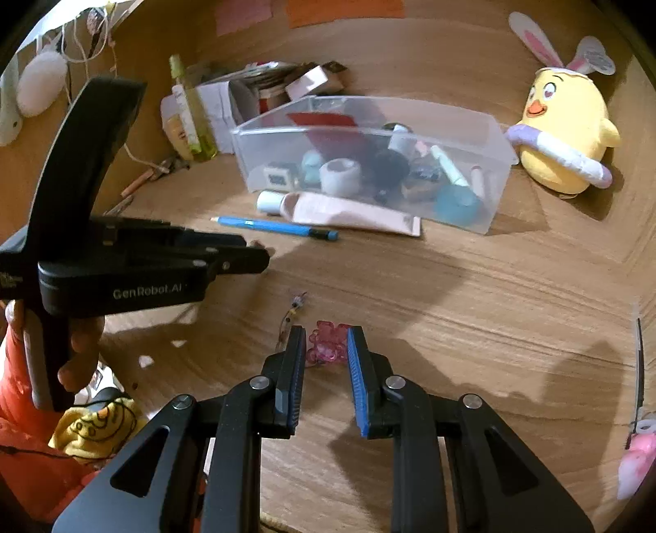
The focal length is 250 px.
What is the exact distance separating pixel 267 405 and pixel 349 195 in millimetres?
195

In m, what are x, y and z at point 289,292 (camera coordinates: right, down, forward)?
(-0.023, 0.014, 0.170)

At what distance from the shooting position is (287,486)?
0.088m

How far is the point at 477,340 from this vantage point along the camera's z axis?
0.413 ft

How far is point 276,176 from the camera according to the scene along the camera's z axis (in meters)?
0.246

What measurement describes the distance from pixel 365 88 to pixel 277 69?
0.155 metres

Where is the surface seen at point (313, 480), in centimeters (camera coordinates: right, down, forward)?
(-0.4, 9.8, 8.9)

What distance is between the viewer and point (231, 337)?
0.493 ft

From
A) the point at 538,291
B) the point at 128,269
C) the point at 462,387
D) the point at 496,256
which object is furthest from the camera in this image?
the point at 496,256

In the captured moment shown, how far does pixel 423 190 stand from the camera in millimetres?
183

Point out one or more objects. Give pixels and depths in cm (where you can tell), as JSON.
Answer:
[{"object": "thin beaded string", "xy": [293, 310]}, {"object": "pink bear charm", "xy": [326, 342], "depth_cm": 12.1}]

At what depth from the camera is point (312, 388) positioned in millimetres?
123

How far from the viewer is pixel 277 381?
0.256ft

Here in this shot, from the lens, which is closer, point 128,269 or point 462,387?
point 128,269

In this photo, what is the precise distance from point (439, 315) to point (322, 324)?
0.238 ft

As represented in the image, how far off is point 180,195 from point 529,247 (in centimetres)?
42.4

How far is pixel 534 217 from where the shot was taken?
0.191 m

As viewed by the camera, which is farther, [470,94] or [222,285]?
[470,94]
